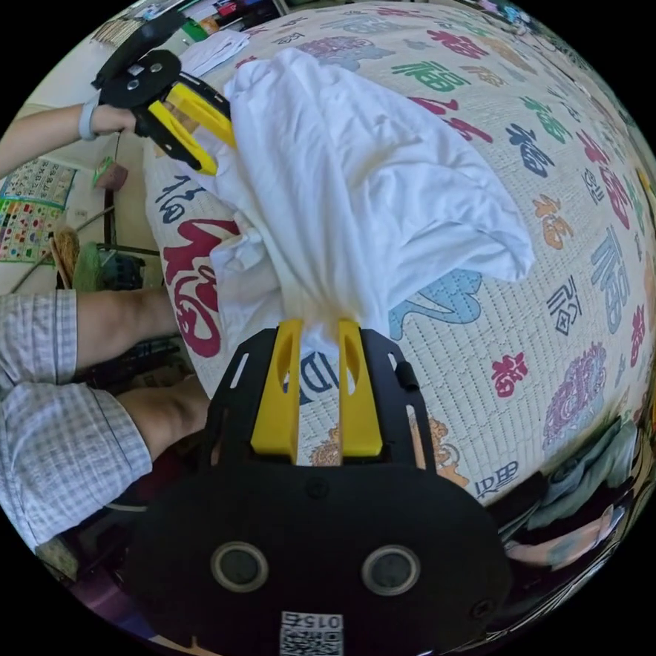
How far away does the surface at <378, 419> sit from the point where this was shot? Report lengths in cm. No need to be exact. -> Maybe 7 centimeters.
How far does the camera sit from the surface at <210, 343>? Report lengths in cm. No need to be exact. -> The camera is 23 centimeters from the surface at <210, 343>.
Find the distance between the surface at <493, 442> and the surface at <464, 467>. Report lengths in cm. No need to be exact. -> About 4 centimeters apart.
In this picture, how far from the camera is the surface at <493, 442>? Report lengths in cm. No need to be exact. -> Depth: 18 centimeters.
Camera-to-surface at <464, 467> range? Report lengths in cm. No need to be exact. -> Estimated at 18 centimeters.
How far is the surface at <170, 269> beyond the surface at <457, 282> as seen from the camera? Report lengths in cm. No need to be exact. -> Close to 6 centimeters.
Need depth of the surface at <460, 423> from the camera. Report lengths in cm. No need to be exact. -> Around 18 centimeters.
